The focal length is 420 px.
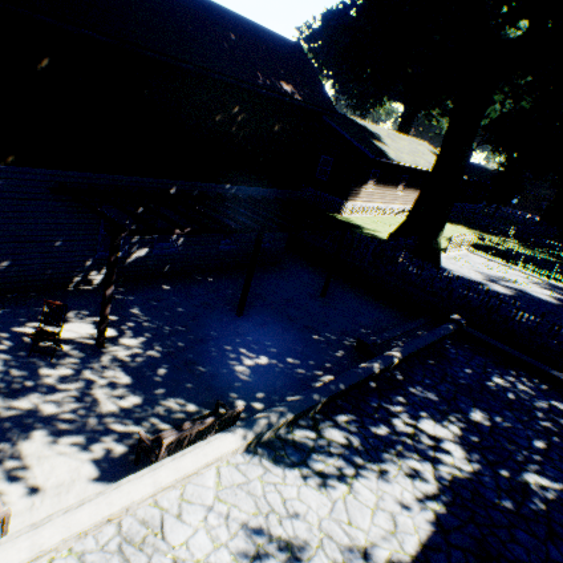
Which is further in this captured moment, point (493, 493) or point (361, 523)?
point (493, 493)

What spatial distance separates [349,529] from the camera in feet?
20.7

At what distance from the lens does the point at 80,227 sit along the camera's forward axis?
11.7 meters

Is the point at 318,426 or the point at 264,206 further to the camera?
the point at 264,206

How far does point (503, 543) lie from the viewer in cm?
697

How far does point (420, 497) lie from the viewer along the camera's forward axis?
288 inches

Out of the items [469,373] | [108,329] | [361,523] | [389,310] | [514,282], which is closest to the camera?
[361,523]

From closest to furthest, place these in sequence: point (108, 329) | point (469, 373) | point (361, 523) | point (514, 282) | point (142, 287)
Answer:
1. point (361, 523)
2. point (108, 329)
3. point (469, 373)
4. point (142, 287)
5. point (514, 282)

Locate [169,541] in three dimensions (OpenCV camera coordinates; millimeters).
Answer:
(-1415, 3220, 5283)

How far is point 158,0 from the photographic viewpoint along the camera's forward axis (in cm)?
1202

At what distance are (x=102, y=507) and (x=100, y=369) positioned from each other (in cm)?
475

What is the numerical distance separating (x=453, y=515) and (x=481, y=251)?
2672 cm

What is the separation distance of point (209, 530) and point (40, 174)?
30.1 ft

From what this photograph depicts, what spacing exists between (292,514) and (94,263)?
9437 millimetres

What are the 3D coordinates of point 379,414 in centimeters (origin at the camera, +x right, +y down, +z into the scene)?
(199, 277, 915)

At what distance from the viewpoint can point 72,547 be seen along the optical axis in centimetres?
484

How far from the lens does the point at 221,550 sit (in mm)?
5392

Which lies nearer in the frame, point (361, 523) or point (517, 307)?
point (361, 523)

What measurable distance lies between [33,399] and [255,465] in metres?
4.58

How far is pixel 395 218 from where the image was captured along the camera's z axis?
36.3 meters

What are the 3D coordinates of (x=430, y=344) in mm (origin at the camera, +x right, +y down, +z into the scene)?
(4374, 1852, 13078)

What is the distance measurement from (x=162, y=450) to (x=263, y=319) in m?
7.53

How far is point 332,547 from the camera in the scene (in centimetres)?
594
